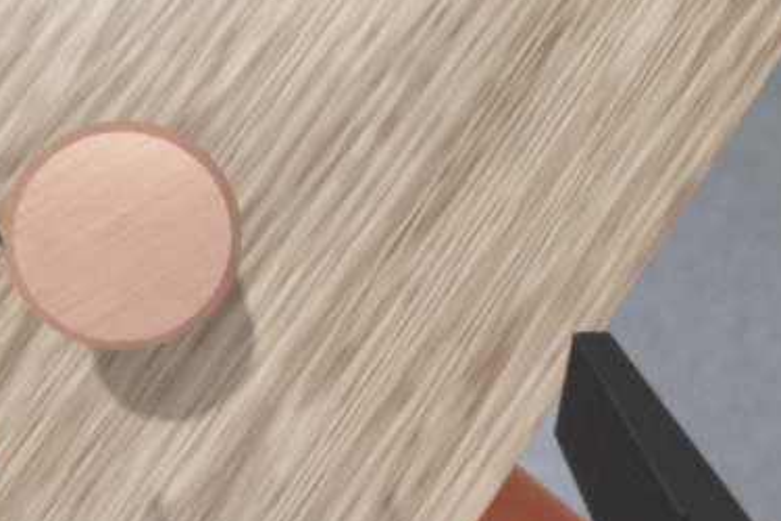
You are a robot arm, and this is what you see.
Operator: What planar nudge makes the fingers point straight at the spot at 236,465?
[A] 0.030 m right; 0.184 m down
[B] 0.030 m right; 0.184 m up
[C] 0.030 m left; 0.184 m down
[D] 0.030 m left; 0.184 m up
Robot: [C] 0.030 m left; 0.184 m down
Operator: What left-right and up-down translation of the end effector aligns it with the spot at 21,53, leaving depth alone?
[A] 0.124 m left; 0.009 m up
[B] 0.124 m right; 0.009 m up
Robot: [A] 0.124 m left; 0.009 m up
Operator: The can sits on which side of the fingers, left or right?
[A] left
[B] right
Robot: [A] left
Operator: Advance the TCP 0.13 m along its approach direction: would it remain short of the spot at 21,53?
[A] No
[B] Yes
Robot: [B] Yes
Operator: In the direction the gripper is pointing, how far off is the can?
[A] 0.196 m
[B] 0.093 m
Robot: [B] 0.093 m
